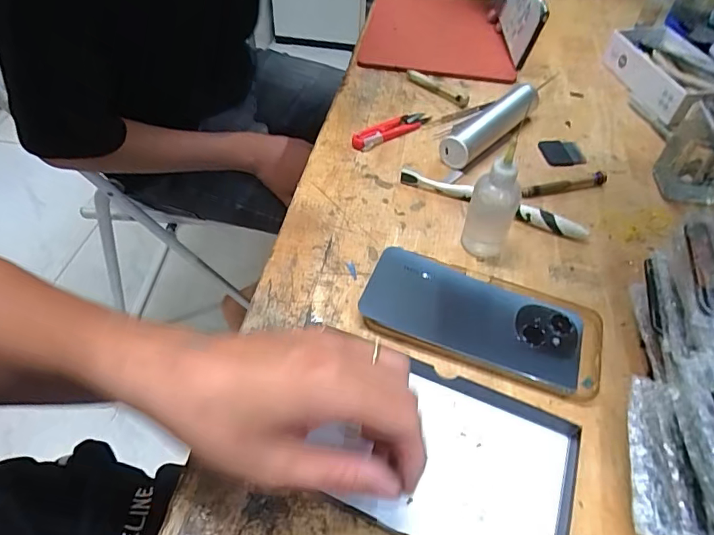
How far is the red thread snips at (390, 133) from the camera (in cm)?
51.8
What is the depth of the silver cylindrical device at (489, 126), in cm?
50.9
